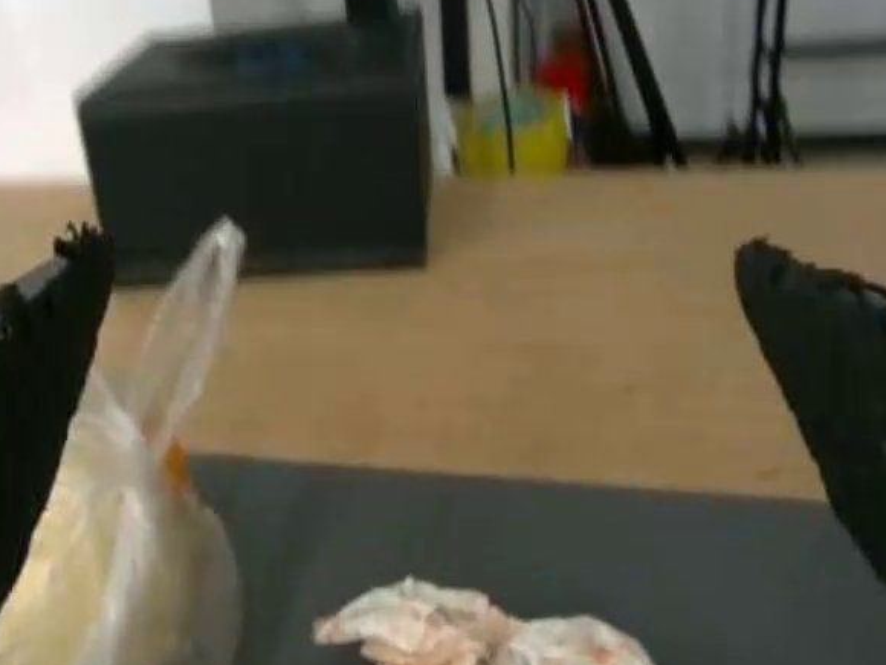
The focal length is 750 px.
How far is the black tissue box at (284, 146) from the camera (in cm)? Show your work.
Physical size ~ 19.2 cm
Edges: (88, 160), (428, 137)
Apparent size = sqrt((428 - 88)**2 + (160 - 137)**2) = 341 px
Distance from the camera = focal length * physical size / apparent size = 750 * 19.2 / 341 = 42.2 cm
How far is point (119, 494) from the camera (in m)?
0.216
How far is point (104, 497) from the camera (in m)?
0.214
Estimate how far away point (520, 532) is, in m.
0.275
